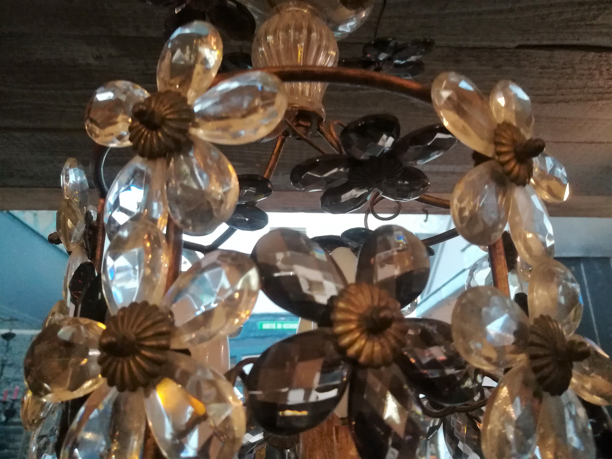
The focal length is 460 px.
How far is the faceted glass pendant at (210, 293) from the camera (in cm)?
24.0
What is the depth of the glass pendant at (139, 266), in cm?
25.7
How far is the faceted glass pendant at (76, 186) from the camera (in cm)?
45.3
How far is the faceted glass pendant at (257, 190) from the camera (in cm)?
51.5
